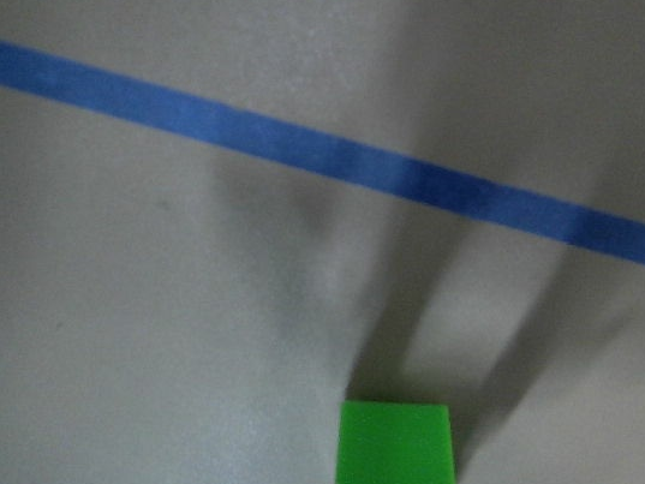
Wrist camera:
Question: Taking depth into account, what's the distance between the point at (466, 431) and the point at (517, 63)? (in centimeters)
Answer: approx. 11.4 cm

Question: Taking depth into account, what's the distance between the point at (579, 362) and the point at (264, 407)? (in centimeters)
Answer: approx. 9.4 cm

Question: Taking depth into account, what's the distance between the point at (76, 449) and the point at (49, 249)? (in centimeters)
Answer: approx. 9.6 cm

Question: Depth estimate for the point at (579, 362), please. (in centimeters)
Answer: approx. 14.4 cm

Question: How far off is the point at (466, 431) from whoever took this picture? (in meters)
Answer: approx. 0.168 m

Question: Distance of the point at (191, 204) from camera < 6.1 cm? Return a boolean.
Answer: false

